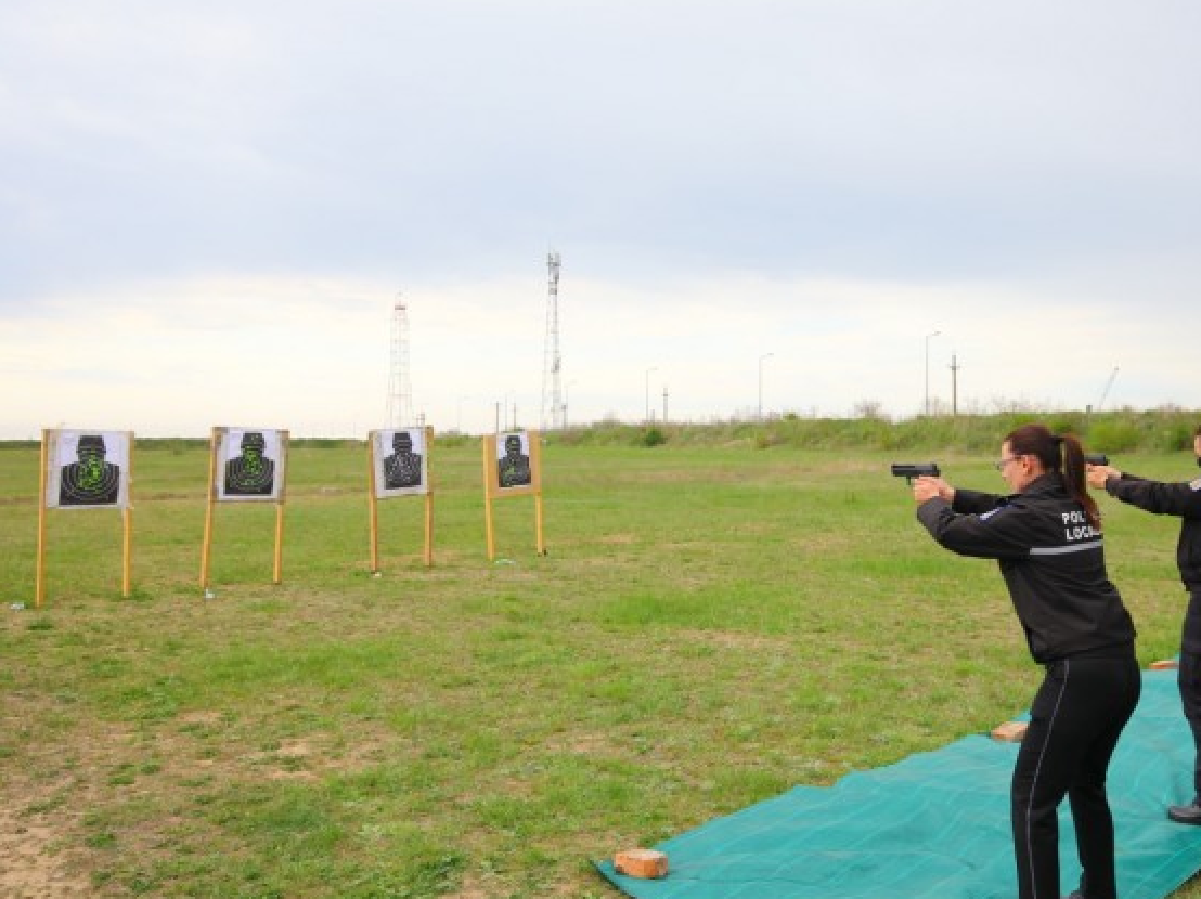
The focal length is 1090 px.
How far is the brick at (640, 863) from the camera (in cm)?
468.8
